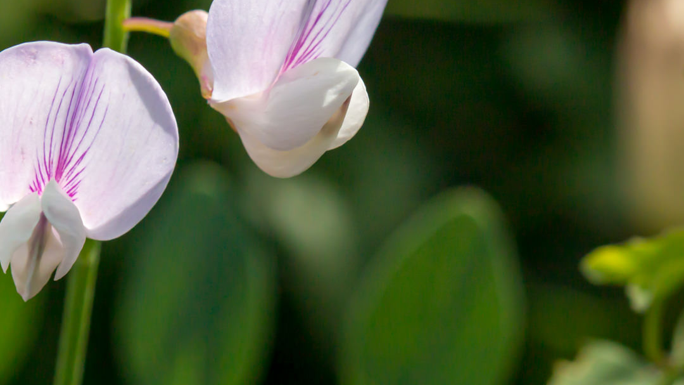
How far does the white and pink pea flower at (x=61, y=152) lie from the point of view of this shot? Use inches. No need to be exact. 5 in
